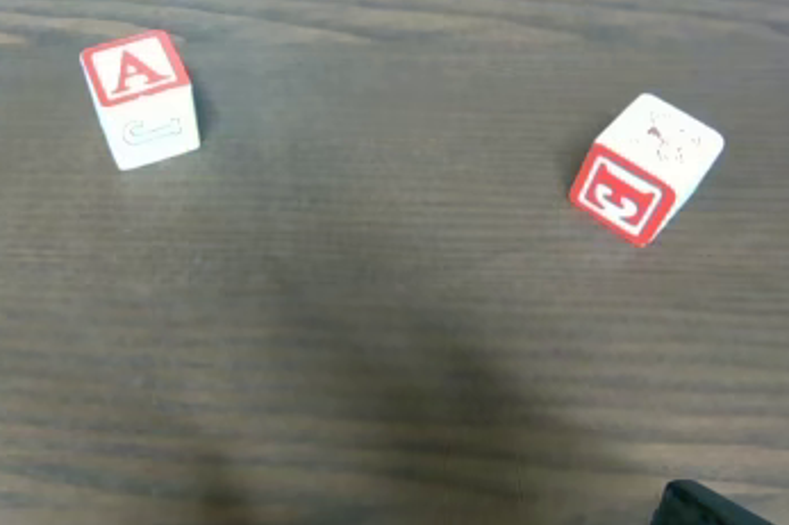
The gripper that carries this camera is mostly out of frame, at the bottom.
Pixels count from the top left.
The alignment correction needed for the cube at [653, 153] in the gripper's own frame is 10.6 centimeters right and 0.3 centimeters up.
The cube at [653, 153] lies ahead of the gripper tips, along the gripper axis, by 14.2 centimeters.
